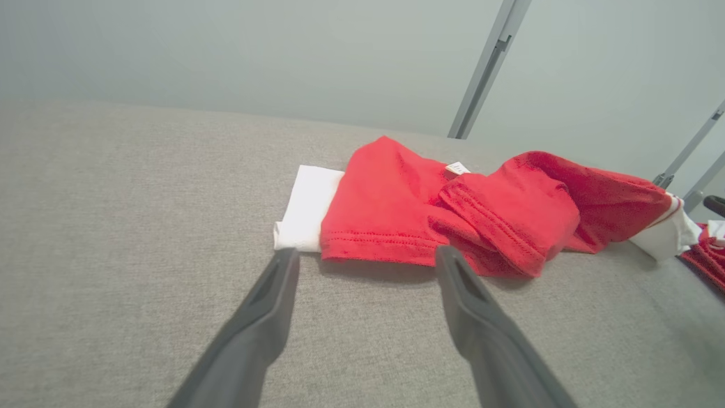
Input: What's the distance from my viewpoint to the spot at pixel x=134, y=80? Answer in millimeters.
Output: 629 millimeters
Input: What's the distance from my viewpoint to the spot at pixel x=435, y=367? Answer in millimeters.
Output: 194 millimeters
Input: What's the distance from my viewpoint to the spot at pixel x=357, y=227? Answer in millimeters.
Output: 232 millimeters
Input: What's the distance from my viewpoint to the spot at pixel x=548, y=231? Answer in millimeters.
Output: 257 millimeters
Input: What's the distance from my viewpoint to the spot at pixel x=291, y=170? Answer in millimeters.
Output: 321 millimeters
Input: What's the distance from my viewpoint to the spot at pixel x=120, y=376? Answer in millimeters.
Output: 150 millimeters
